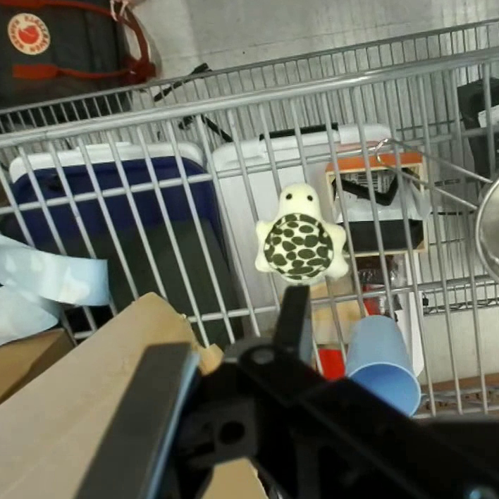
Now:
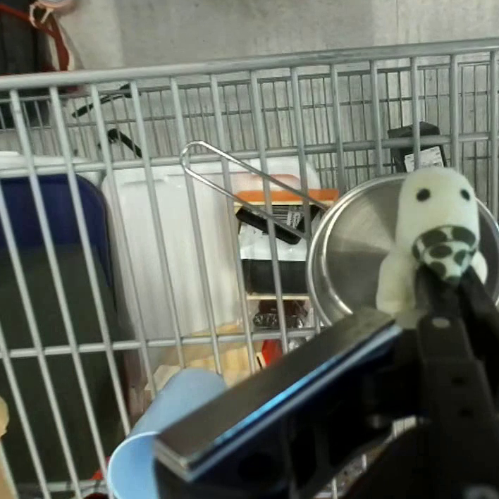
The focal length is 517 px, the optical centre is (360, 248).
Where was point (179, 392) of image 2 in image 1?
[369, 336]
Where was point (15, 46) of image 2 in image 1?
[99, 40]
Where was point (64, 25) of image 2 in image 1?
[137, 14]
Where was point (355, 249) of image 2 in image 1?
out of view
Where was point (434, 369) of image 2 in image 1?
on the gripper
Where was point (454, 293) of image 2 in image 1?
moved
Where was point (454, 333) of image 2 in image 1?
on the gripper
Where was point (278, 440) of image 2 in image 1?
on the gripper
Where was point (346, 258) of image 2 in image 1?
out of view
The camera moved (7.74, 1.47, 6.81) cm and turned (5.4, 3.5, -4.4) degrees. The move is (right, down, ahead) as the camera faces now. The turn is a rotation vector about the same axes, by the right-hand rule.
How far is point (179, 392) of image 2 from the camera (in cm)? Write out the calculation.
Match in image 1: (369, 336)
Lens distortion: small
With the camera's turn undone = (369, 336) rotated by (-5.4, -3.5, 4.4) degrees = (328, 386)
Disparity in x = 328 − 179 = 149 px
Pixels from centre = 328 − 360 = -32 px
Depth = (focal length × move right − pixels from centre × move ahead) / disparity = (517 × 7.74 − (-32) × 6.81) / 149 = (4001.58 − (-217.92)) / 149 = 4219.5 / 149 = 28.3 cm
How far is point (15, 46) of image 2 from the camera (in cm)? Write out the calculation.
Match in image 1: (99, 40)
Lens distortion: small
With the camera's turn undone = (99, 40) rotated by (-5.4, -3.5, 4.4) degrees = (83, 69)
Disparity in x = 83 − 15 = 68 px
Pixels from centre = 83 − 360 = -277 px
Depth = (focal length × move right − pixels from centre × move ahead) / disparity = (517 × 7.74 − (-277) × 6.81) / 68 = (4001.58 − (-1886.37)) / 68 = 5887.95 / 68 = 86.6 cm
